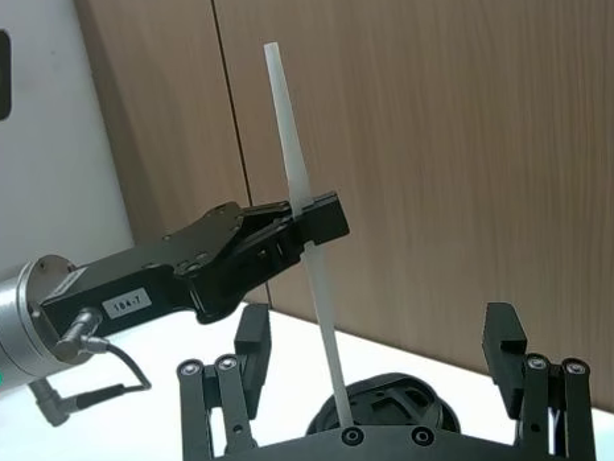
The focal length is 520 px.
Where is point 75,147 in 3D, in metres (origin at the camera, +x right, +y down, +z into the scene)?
(-0.375, -0.136, 0.864)

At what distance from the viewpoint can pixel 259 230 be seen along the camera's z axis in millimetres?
263

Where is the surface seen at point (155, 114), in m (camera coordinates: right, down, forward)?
(-0.219, -0.169, 0.761)

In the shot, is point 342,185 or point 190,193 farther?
point 190,193

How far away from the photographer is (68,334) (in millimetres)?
231

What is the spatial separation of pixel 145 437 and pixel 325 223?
1.205 ft

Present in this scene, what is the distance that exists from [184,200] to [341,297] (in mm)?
315

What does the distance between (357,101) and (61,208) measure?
0.595m

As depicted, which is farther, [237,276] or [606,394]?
[606,394]

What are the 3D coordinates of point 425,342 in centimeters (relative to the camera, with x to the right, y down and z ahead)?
(12.3, 11.5, 53.2)

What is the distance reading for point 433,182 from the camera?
45.6 centimetres

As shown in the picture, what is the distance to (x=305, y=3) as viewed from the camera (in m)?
0.491

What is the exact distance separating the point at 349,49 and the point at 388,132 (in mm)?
86

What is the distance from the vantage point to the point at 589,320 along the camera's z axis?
397mm

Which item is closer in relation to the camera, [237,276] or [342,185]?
[237,276]

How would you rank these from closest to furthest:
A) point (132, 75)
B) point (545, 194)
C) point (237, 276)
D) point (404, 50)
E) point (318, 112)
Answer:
1. point (237, 276)
2. point (545, 194)
3. point (404, 50)
4. point (318, 112)
5. point (132, 75)

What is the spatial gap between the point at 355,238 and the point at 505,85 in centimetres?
23.3

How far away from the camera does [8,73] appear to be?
0.246 m

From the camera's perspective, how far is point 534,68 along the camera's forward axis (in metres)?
0.359

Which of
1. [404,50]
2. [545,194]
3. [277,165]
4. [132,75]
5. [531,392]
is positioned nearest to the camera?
[531,392]

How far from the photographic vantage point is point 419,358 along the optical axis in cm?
54.1

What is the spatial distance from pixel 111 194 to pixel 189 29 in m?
0.393

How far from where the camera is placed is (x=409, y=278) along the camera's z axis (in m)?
0.517
